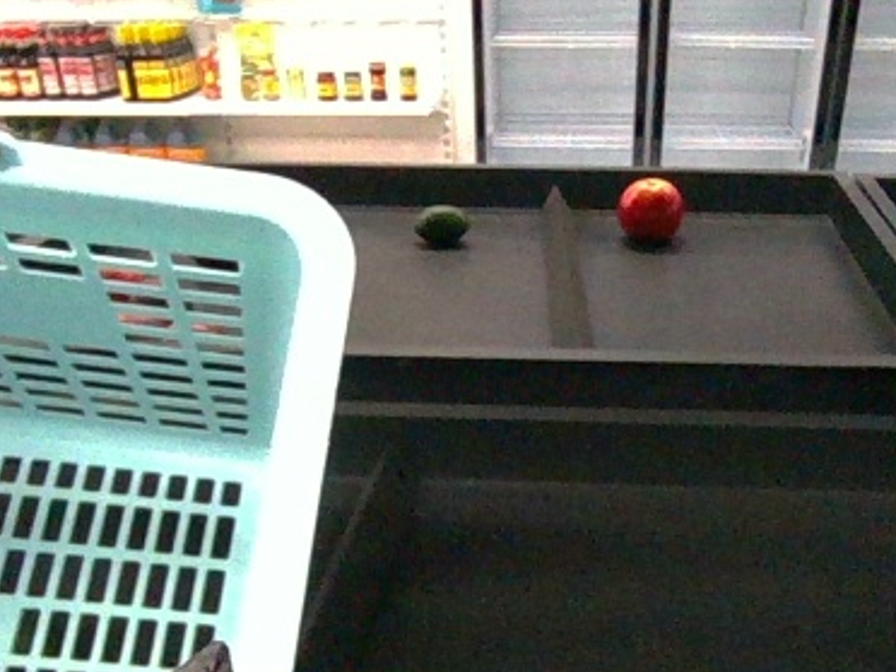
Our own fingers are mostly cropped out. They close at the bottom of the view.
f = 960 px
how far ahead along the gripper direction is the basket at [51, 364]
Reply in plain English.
Close to 31.0 cm.

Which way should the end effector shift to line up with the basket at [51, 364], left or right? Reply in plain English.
Left, as far as I can tell.

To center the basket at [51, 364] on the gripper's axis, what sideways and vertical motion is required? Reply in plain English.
Go 22.2 cm to the left and 11.0 cm down.

